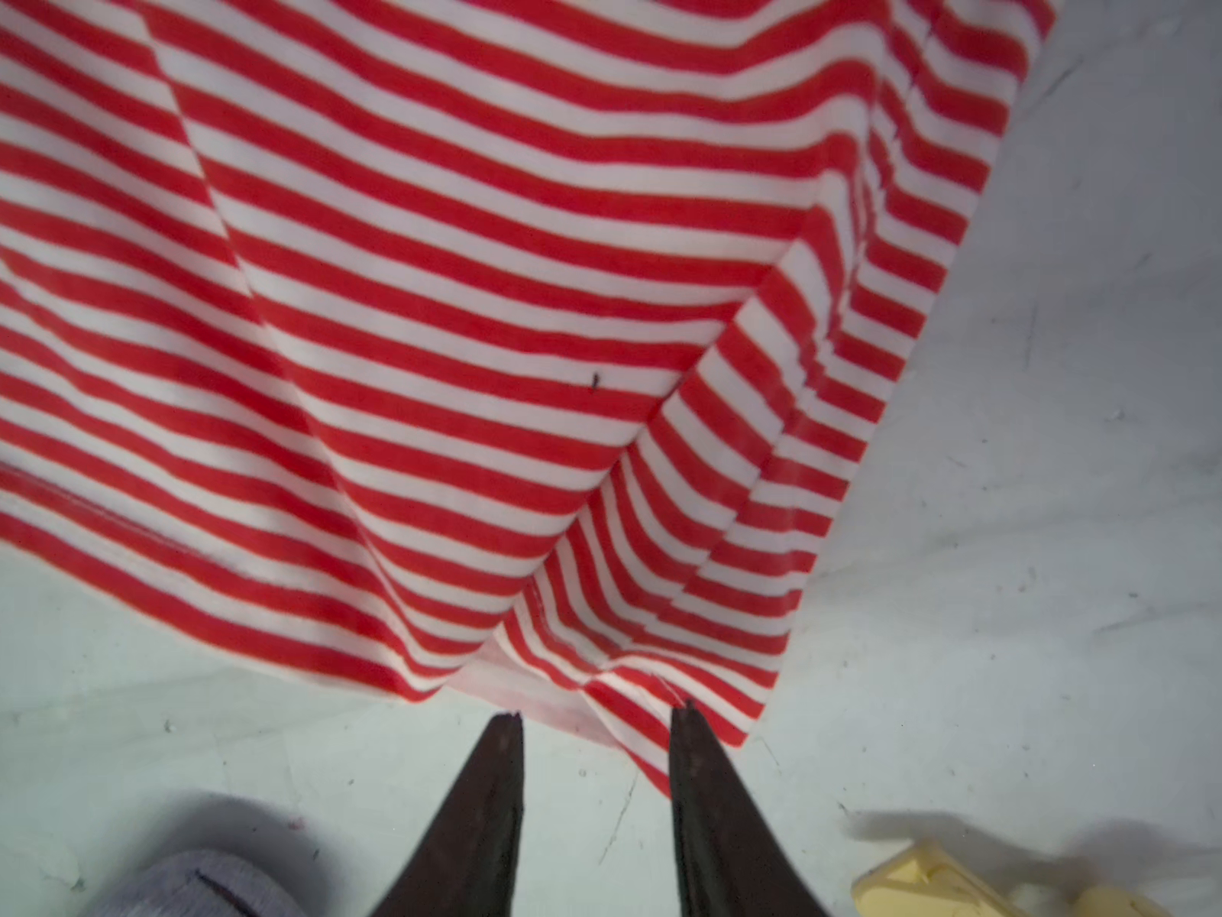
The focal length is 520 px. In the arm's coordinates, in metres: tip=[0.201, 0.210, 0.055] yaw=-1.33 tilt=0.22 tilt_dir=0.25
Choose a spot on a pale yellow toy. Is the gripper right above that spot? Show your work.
Pale yellow toy: pixel (918, 883)
Going straight down, the gripper lands at: (594, 639)
Gap right in the image ≈ 0.092 m
Gap up in the image ≈ -0.074 m
Image right, in the arm's axes = (cos(yaw), sin(yaw)) = (cos(-1.33), sin(-1.33)) = (0.238, -0.971)
Image up, in the arm's axes = (-sin(yaw), cos(yaw)) = (0.971, 0.238)
Move = gap right × image right + gap up × image up = 0.092 × (0.238, -0.971) + (-0.074) × (0.971, 0.238) = (-0.050, -0.107) m
Goal = tip + move = (0.201, 0.210) + (-0.050, -0.107) = (0.151, 0.103) m
Distance to move = √((-0.050)² + (-0.107)²) = 0.118 m
Lined up (within 0.02 m)? 0.118 ≥ 0.02, so no
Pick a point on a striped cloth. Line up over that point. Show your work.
Striped cloth: pixel (399, 329)
Going straight down, the gripper lands at: (594, 639)
Gap right in the image ≈ -0.042 m
Gap up in the image ≈ 0.068 m
Image right, in the arm's axes = (cos(yaw), sin(yaw)) = (cos(-1.33), sin(-1.33)) = (0.238, -0.971)
Image up, in the arm's axes = (-sin(yaw), cos(yaw)) = (0.971, 0.238)
Move = gap right × image right + gap up × image up = -0.042 × (0.238, -0.971) + 0.068 × (0.971, 0.238) = (0.056, 0.057) m
Goal = tip + move = (0.201, 0.210) + (0.056, 0.057) = (0.257, 0.267) m
Distance to move = √(0.056² + 0.057²) = 0.080 m
Lined up to begin with (within 0.02 m)? 0.080 ≥ 0.02, so no
